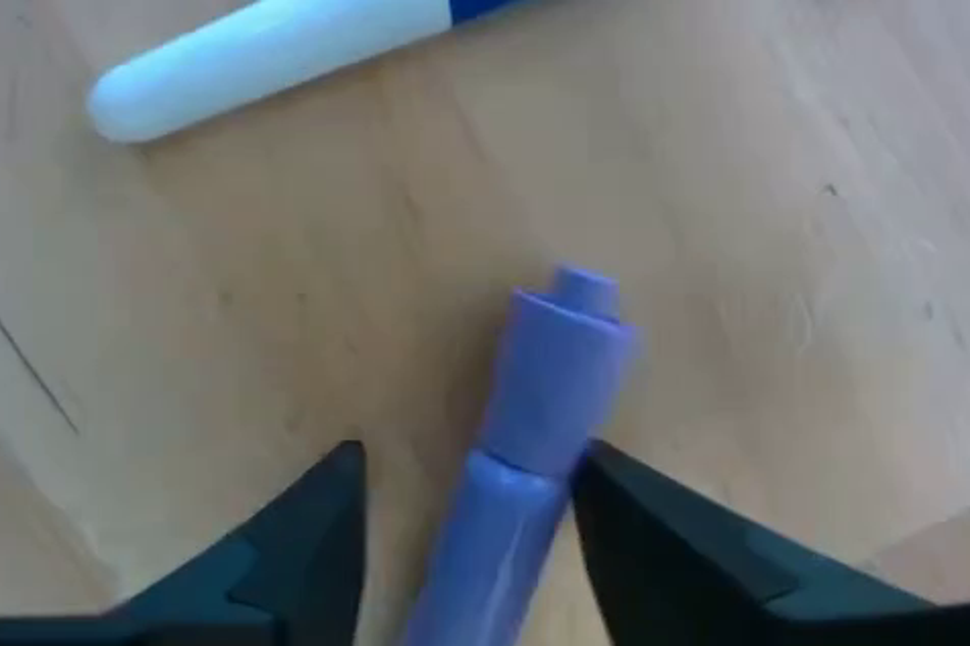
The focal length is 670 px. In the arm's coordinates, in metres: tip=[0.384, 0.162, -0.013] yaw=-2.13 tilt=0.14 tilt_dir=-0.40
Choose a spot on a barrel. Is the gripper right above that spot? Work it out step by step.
Barrel: at (508, 508)
Going straight down, the gripper lands at: (484, 475)
Gap right in the image ≈ 0.001 m
Gap up in the image ≈ 0.003 m
Image right, in the arm's axes = (cos(yaw), sin(yaw)) = (cos(-2.13), sin(-2.13)) = (-0.531, -0.848)
Image up, in the arm's axes = (-sin(yaw), cos(yaw)) = (0.848, -0.531)
Move = gap right × image right + gap up × image up = 0.001 × (-0.531, -0.848) + 0.003 × (0.848, -0.531) = (0.002, -0.002) m
New position = tip + move = (0.384, 0.162) + (0.002, -0.002) = (0.386, 0.160) m
Distance to move = √(0.002² + (-0.002)²) = 0.003 m
Lined up (within 0.02 m)? 0.003 < 0.02, so yes
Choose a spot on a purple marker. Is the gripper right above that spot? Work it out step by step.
Purple marker: at (536, 398)
Going straight down, the gripper lands at: (484, 475)
Gap right in the image ≈ 0.005 m
Gap up in the image ≈ 0.018 m
Image right, in the arm's axes = (cos(yaw), sin(yaw)) = (cos(-2.13), sin(-2.13)) = (-0.531, -0.848)
Image up, in the arm's axes = (-sin(yaw), cos(yaw)) = (0.848, -0.531)
Move = gap right × image right + gap up × image up = 0.005 × (-0.531, -0.848) + 0.018 × (0.848, -0.531) = (0.013, -0.014) m
New position = tip + move = (0.384, 0.162) + (0.013, -0.014) = (0.397, 0.148) m
Distance to move = √(0.013² + (-0.014)²) = 0.019 m
Lined up (within 0.02 m)? 0.019 < 0.02, so yes
